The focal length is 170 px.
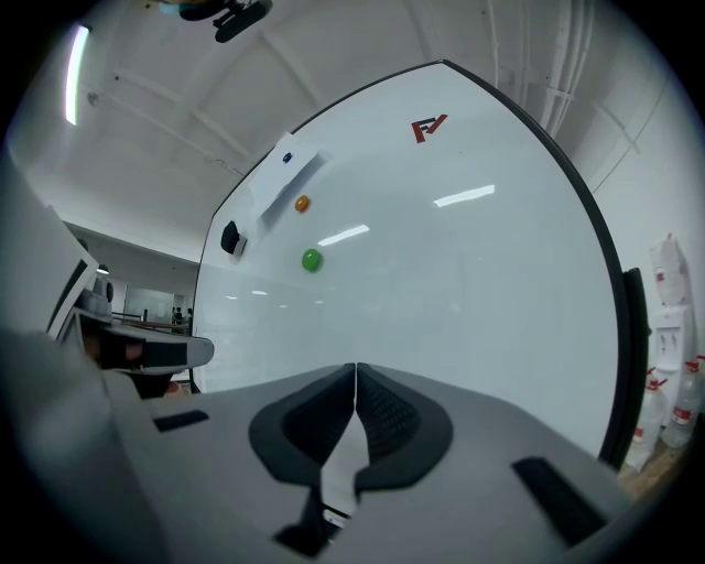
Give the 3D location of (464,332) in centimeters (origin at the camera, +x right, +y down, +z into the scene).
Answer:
(9.2, 4.3, 12.4)

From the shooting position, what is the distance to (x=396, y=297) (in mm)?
161

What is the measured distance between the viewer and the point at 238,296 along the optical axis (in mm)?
339

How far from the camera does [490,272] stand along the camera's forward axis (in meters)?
0.121

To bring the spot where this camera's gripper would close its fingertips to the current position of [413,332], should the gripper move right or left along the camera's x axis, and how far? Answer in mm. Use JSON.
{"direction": "right", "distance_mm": 60}

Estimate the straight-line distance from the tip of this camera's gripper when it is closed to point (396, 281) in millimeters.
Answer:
92

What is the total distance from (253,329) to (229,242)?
0.760 feet

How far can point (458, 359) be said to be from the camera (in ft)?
0.398

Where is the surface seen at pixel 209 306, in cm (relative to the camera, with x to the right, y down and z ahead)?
(-50.2, 8.6, 45.9)

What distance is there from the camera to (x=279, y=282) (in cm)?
26.2

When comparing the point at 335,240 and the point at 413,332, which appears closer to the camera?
the point at 413,332

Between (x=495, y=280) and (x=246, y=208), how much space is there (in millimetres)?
606

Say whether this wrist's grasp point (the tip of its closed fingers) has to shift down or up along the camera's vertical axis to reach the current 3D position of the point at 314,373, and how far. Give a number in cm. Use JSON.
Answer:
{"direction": "down", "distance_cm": 6.2}

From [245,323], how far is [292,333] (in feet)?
0.523

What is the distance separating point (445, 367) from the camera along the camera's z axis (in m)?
0.125

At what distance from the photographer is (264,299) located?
10.88 inches

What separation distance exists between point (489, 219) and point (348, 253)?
15.6 centimetres

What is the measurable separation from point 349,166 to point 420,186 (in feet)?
0.429

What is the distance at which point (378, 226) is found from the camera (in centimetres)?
18.7

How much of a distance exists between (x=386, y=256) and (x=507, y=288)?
0.391 ft

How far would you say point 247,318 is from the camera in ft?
0.982

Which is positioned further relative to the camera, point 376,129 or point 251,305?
point 251,305

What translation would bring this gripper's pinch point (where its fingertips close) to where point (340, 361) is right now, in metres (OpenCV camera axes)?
(-0.010, 0.037, 0.070)

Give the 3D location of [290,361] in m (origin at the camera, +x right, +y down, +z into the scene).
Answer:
(-0.095, 0.115, 0.216)

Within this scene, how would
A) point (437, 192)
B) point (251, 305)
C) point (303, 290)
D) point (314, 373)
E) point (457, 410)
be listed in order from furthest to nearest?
1. point (251, 305)
2. point (303, 290)
3. point (314, 373)
4. point (437, 192)
5. point (457, 410)

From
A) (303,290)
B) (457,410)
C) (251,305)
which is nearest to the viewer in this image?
(457,410)
